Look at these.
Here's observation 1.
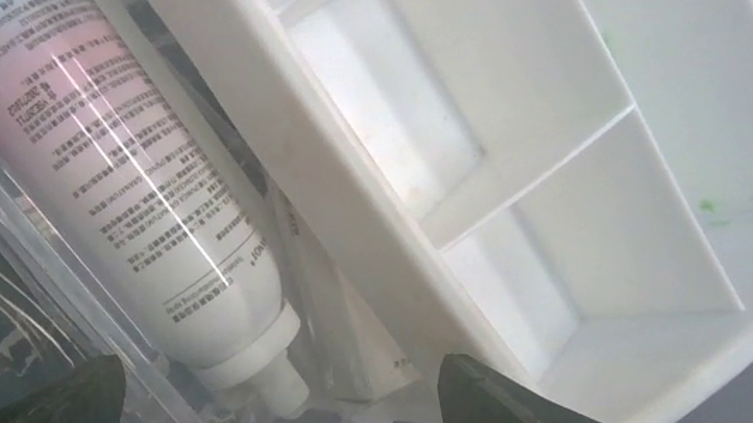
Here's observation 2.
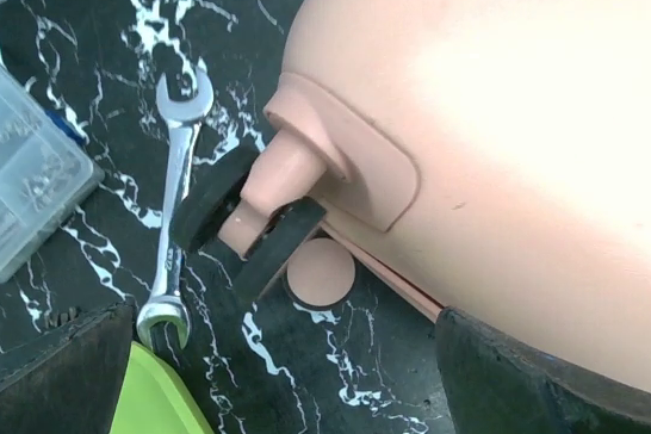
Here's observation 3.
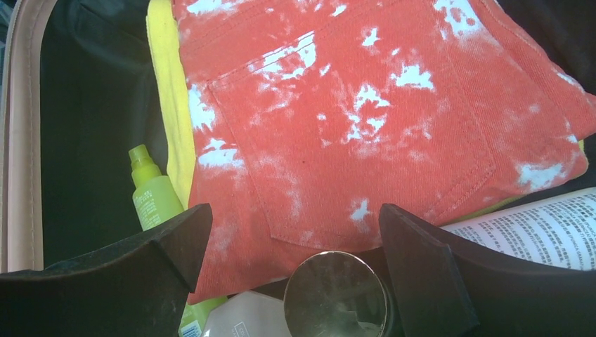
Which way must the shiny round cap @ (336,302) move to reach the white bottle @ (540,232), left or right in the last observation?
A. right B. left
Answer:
A
